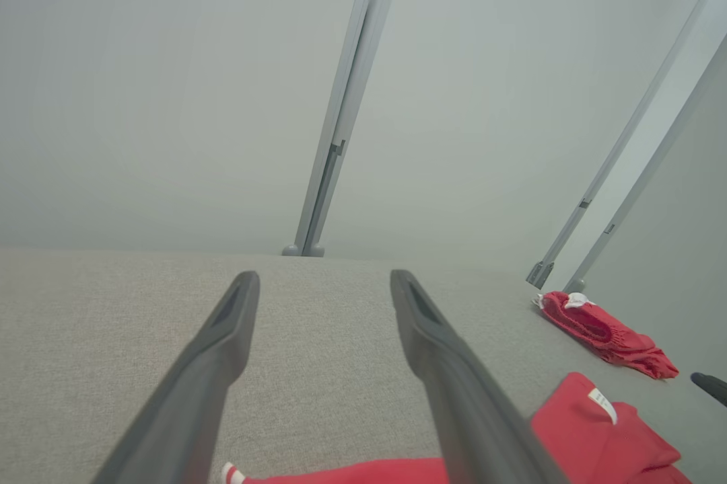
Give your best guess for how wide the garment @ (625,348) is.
56 millimeters.

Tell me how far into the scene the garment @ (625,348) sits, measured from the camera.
428 millimeters.

